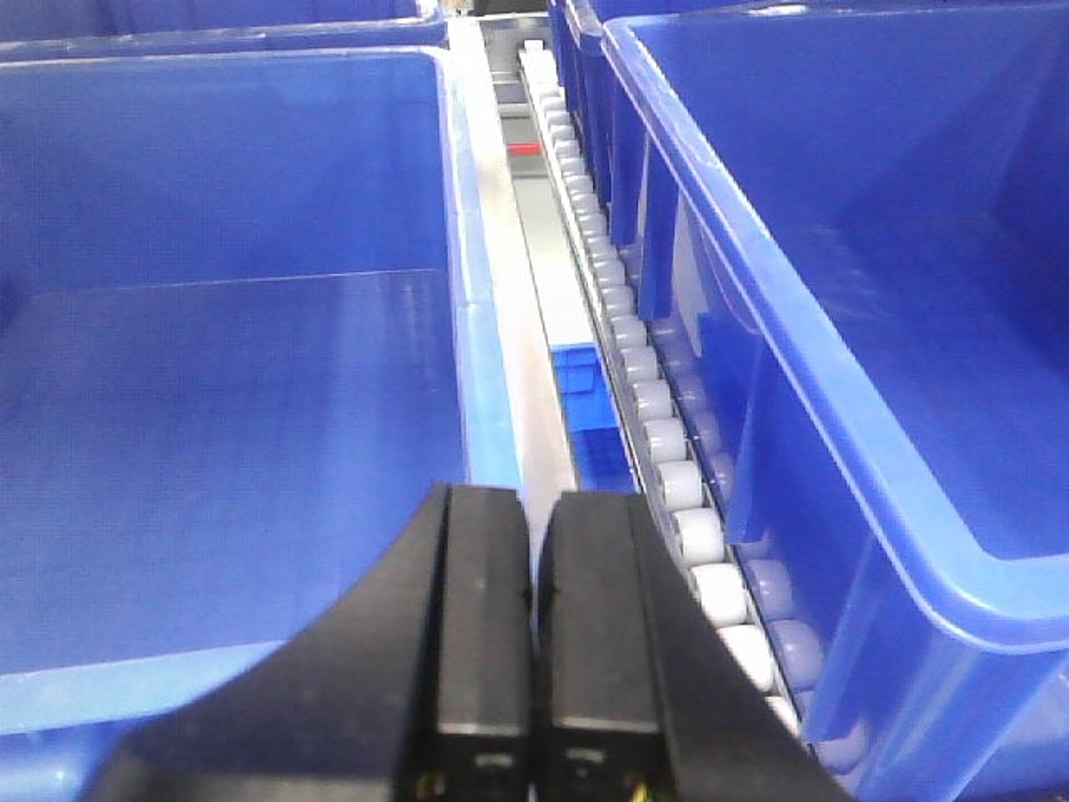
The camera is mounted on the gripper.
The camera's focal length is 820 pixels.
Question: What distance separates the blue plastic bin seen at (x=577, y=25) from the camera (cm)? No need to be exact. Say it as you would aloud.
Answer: fifty-nine centimetres

